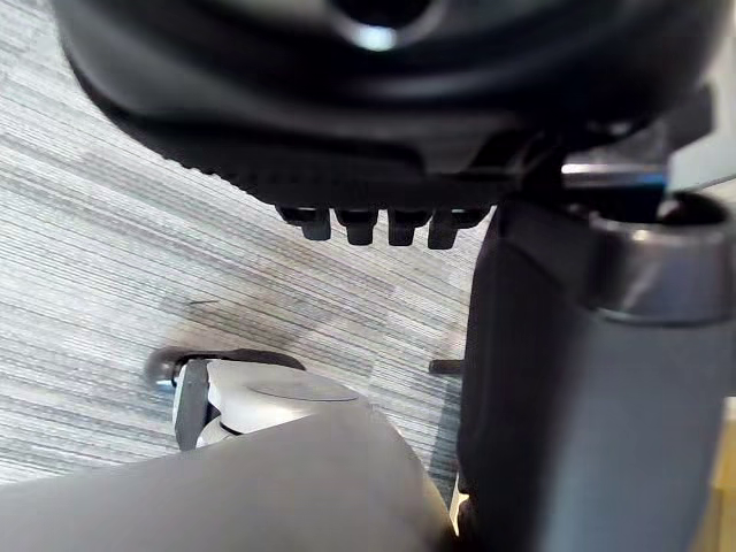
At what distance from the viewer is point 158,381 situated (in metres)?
0.423

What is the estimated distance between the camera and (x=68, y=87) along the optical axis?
1.313 feet

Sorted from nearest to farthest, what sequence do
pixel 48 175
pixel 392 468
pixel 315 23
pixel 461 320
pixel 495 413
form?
pixel 315 23
pixel 495 413
pixel 392 468
pixel 48 175
pixel 461 320

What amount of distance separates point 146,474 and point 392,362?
0.467 meters

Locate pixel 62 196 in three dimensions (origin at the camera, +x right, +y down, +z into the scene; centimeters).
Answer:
(-37.1, -11.0, 39.7)

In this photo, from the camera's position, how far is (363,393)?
51.2 cm

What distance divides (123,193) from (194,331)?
0.187 meters

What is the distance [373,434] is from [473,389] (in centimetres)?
7.3

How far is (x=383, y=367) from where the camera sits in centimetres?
52.7

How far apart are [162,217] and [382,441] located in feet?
1.436

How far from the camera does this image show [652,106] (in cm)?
4.1

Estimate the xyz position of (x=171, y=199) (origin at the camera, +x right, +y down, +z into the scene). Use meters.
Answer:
(-0.264, -0.116, 0.434)

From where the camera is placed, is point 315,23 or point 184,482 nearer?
point 315,23

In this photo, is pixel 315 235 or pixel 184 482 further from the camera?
pixel 315 235

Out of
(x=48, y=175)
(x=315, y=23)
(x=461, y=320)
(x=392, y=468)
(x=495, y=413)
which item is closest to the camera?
(x=315, y=23)

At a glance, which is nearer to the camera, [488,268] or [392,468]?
[488,268]

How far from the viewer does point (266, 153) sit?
5.3 cm

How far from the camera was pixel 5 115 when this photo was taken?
0.377m

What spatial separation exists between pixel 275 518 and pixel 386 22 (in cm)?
8.1

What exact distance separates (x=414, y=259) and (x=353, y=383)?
0.722 feet

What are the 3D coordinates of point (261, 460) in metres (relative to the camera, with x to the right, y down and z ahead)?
(-0.030, 0.042, 0.086)

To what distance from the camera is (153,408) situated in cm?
42.3

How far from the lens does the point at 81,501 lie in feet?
0.211
